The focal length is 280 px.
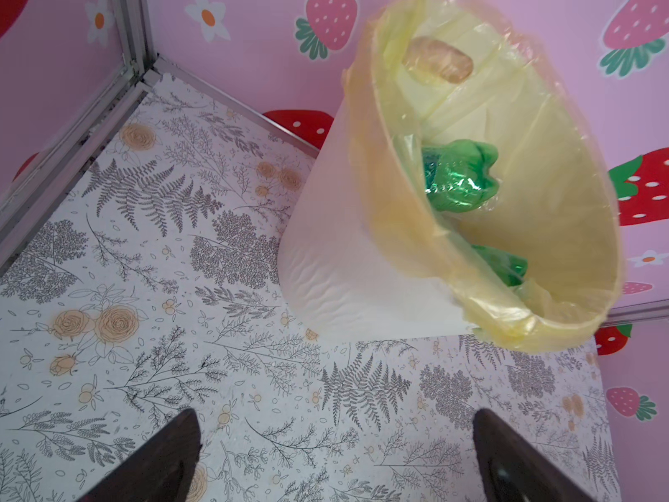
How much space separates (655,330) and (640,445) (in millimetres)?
259

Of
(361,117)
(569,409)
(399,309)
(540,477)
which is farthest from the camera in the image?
(569,409)

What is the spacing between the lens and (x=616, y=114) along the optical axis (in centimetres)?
38.6

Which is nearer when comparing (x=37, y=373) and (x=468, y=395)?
(x=37, y=373)

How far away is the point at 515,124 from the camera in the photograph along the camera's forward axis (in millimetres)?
313

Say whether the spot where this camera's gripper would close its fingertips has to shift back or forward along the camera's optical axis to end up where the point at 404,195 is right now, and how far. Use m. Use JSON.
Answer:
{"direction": "forward", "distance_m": 0.056}

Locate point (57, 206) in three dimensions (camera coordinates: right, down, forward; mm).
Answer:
(-322, -48, 335)

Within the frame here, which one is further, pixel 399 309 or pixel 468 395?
pixel 468 395

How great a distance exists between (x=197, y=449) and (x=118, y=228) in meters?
0.354

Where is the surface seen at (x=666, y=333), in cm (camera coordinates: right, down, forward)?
(80.7, 18.7, 66.0)

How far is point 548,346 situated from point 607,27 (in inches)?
14.48

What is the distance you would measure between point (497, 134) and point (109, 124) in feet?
1.660

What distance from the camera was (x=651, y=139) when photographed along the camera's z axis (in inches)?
15.73

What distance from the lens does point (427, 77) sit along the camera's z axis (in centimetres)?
30.1

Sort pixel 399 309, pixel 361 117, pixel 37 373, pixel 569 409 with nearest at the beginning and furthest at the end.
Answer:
pixel 361 117
pixel 399 309
pixel 37 373
pixel 569 409

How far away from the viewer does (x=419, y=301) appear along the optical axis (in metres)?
0.193

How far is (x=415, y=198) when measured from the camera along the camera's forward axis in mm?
145

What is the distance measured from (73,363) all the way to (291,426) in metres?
0.248

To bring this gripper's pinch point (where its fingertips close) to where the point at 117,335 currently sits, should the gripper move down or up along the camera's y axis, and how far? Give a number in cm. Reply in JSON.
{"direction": "down", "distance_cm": 3.4}

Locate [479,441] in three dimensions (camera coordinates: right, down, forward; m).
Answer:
(0.046, 0.057, 0.086)

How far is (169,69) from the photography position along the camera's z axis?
1.531 ft

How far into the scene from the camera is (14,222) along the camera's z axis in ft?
1.094

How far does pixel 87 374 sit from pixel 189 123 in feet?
1.105

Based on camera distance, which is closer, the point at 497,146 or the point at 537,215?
the point at 537,215

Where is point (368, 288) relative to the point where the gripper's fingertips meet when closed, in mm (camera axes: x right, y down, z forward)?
(27, -26, 133)

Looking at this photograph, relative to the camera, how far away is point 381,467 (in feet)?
1.265

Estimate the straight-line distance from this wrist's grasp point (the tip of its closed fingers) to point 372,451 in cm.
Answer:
36.8
